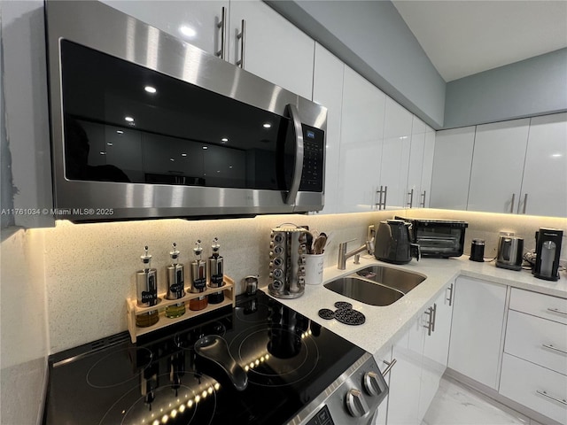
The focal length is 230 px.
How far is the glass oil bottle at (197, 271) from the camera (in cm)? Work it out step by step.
Endpoints: (198, 239), (198, 311)
Physical size ~ 27.5 cm
Size in the image = 311 - 239 = 72 px
Depth = focal length * physical size / size in the image = 230 * 27.5 / 72 = 87.8 cm
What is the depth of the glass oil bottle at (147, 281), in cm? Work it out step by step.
Endpoints: (147, 246), (146, 327)
Physical size ~ 27.1 cm
Size in the image = sqrt((147 - 146)**2 + (327 - 246)**2) = 81 px
Depth = focal length * physical size / size in the image = 230 * 27.1 / 81 = 77.0 cm
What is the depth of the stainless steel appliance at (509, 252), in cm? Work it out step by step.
Endpoints: (510, 234), (510, 270)
Physical size ~ 26.9 cm
Size in the image = 270 - 234 = 36 px
Depth = focal length * physical size / size in the image = 230 * 26.9 / 36 = 171.9 cm
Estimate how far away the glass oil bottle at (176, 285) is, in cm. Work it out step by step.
Endpoints: (175, 242), (174, 318)
Physical size ~ 27.2 cm
Size in the image = sqrt((175 - 174)**2 + (318 - 242)**2) = 76 px
Depth = focal length * physical size / size in the image = 230 * 27.2 / 76 = 82.3 cm
